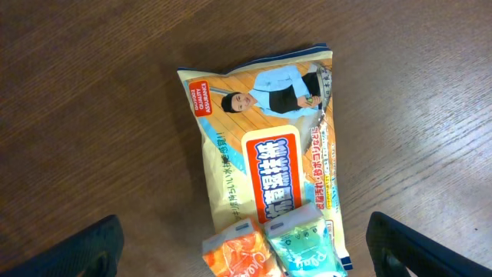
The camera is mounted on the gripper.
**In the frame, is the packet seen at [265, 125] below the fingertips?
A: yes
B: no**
B

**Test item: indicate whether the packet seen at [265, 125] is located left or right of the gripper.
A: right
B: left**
A

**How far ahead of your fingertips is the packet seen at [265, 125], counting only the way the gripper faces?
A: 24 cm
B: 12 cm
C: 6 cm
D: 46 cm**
B

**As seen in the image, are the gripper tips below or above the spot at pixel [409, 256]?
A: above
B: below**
A

